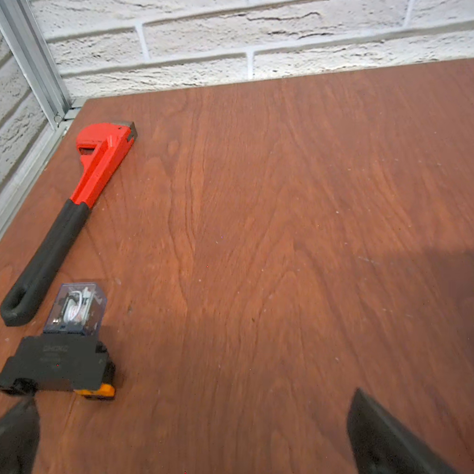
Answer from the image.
Q: Tell me how much farther the gripper must advance to line up with the black relay socket at (55, 368). Report lengths in inches.
A: 3 inches
Q: Right or left: which way to slide the gripper toward the black relay socket at (55, 368)?
A: left
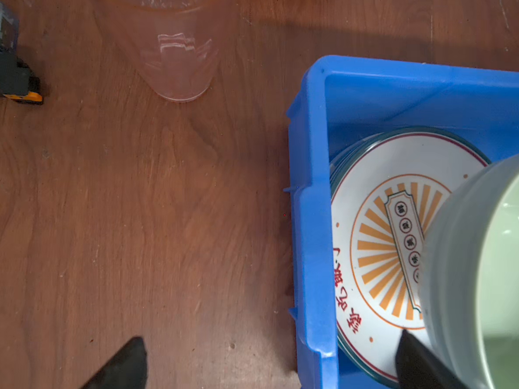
Q: Tell me how much farther the gripper must advance to line up with the orange sunburst plate at (373, 260). Report lengths in inches.
A: 5 inches
Q: Right or left: which way to slide the gripper toward the orange sunburst plate at (373, 260)?
A: right
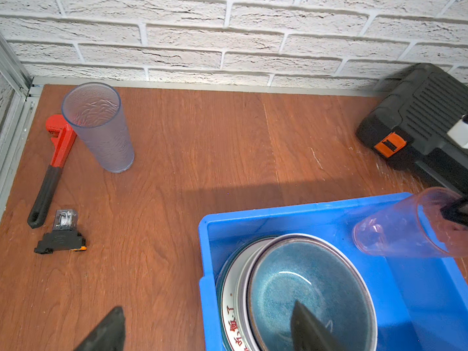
Q: Tell me how much farther the gripper must advance to line up with the pink tumbler at (405, 232). Report lengths in inches.
A: 7 inches
Q: Right or left: which way to slide the gripper toward the blue-grey bowl at (308, 297)?
A: right
